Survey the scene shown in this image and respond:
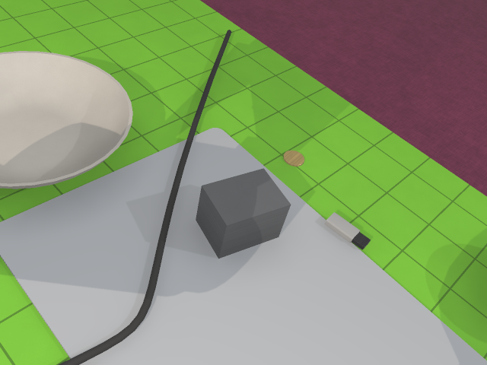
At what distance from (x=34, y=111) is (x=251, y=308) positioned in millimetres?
285

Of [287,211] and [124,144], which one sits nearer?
[287,211]

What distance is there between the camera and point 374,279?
0.415m

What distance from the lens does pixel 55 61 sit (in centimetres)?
49.3

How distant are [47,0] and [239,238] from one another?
0.438 m

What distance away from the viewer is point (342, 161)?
1.692ft

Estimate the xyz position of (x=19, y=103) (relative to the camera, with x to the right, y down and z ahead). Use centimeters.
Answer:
(-21.8, -7.7, 48.2)

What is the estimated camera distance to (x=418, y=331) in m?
0.388

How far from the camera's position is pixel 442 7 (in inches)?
95.55

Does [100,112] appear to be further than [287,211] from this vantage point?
Yes

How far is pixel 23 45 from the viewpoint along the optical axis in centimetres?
55.5

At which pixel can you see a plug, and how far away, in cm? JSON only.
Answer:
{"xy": [347, 230], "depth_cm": 43.7}

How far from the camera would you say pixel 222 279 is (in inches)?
15.29

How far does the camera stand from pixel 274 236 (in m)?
0.423

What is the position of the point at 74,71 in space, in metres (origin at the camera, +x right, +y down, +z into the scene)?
(-0.169, -0.111, 0.494)

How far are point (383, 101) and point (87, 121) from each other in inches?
57.47

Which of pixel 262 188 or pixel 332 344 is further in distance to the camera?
pixel 262 188

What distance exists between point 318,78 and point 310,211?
141.0 centimetres
